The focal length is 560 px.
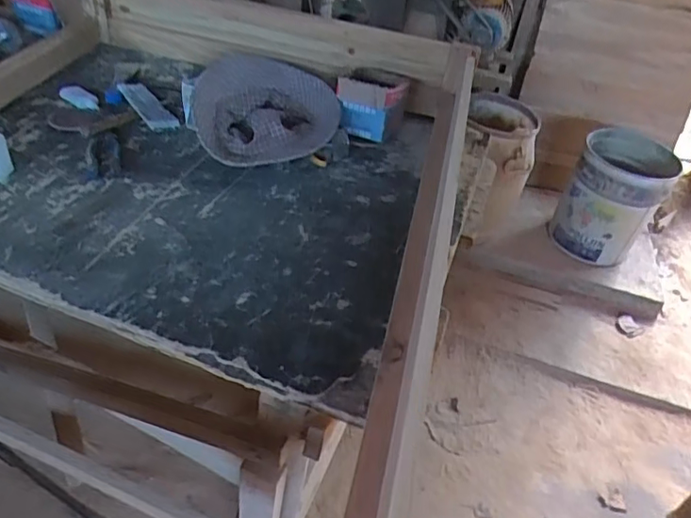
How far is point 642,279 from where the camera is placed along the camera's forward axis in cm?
182.7

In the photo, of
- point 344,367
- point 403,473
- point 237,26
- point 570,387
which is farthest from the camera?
point 570,387

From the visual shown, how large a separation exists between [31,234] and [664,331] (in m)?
1.762

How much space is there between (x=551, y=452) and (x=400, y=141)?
88.1 cm

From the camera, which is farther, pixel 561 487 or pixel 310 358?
pixel 561 487

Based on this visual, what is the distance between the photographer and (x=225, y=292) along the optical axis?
2.478 ft

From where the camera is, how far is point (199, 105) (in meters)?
1.004

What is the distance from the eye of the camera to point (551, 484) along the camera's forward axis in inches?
53.10

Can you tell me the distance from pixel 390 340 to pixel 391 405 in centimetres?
8.1

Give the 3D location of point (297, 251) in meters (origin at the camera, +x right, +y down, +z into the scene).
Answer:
(-0.073, -0.011, 0.835)

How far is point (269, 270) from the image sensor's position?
31.38 inches

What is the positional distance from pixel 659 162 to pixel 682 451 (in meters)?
0.877

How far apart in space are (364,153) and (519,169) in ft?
2.657

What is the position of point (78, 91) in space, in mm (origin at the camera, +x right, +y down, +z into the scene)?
(-520, -326, 1081)

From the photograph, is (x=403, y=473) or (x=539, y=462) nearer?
(x=403, y=473)

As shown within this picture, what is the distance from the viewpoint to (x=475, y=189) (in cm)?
103.0

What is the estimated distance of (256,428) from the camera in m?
0.755

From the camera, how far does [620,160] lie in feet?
5.858

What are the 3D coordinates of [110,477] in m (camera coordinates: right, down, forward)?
(-0.423, 0.394, 1.000)

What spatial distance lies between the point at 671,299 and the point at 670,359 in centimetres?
36.2

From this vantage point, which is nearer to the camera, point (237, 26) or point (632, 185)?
point (237, 26)

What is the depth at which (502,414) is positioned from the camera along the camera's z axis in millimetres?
1483

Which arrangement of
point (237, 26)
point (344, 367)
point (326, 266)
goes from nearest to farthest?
point (344, 367), point (326, 266), point (237, 26)
